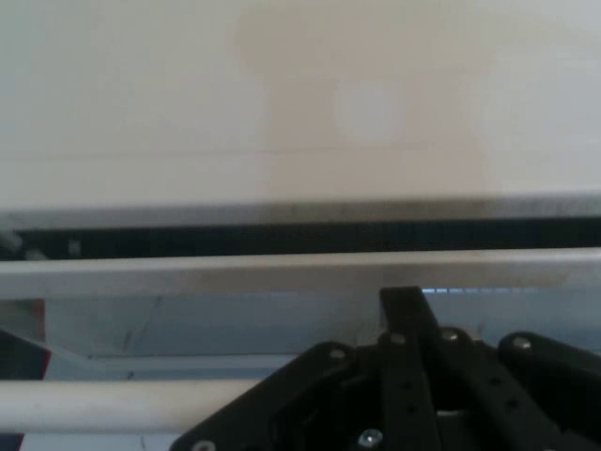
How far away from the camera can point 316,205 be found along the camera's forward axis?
0.650 ft

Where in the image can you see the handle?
(113, 404)

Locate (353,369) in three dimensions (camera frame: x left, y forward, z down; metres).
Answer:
(-0.012, 0.128, 0.033)

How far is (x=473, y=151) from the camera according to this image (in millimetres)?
201

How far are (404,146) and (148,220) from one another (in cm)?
9.6

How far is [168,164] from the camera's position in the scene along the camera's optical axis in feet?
0.687

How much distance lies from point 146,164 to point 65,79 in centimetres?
5.9

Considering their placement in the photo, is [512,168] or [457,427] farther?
[512,168]

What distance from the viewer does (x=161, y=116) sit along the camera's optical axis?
0.221 m

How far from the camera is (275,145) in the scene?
21.0 centimetres

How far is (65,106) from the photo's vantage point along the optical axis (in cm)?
22.7

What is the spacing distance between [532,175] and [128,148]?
0.145 metres

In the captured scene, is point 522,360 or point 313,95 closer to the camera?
point 522,360

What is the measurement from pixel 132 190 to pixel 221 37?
0.079 metres

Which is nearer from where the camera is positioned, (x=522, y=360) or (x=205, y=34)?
(x=522, y=360)

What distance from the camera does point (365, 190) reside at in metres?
0.197

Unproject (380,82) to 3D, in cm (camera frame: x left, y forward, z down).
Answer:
(-3.1, 22.0, -5.5)

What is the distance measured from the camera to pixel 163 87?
0.228 metres
